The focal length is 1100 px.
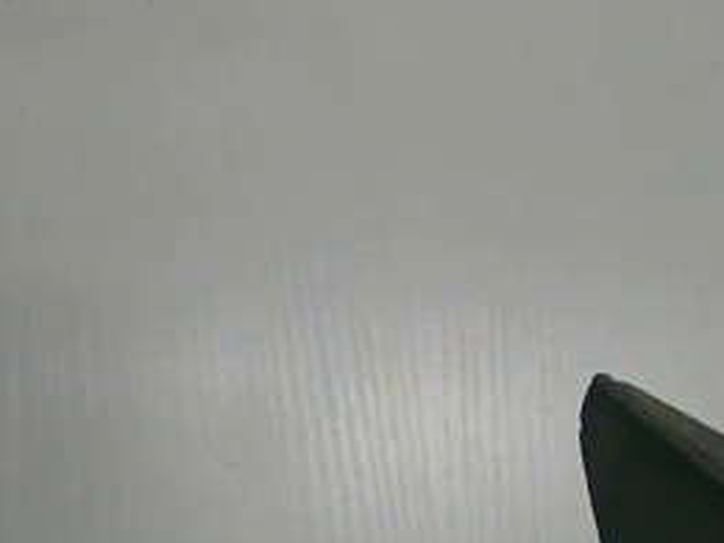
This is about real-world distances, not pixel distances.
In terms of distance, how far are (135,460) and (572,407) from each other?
0.402ft

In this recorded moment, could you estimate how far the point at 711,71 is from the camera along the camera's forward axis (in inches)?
13.20

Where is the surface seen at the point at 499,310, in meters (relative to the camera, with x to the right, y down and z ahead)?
(0.038, 0.011, 0.312)

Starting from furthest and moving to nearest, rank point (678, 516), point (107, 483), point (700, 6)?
point (700, 6)
point (107, 483)
point (678, 516)

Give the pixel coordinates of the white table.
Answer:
(265,15)

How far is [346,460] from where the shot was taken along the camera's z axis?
0.298 metres

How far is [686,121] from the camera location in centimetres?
33.1

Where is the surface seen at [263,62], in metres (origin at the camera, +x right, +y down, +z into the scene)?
(-0.028, -0.059, 0.307)

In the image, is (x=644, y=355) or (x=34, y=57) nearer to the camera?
(x=34, y=57)

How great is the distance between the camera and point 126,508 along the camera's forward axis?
0.284 m

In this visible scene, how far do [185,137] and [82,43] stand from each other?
0.039m

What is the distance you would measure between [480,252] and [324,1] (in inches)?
3.30

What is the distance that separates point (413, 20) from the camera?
0.317m

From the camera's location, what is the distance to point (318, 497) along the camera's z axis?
295mm

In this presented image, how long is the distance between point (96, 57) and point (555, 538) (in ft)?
0.604

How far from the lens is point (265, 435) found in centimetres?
29.4

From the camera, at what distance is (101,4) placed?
0.299 metres

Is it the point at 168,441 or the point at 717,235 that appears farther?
the point at 717,235
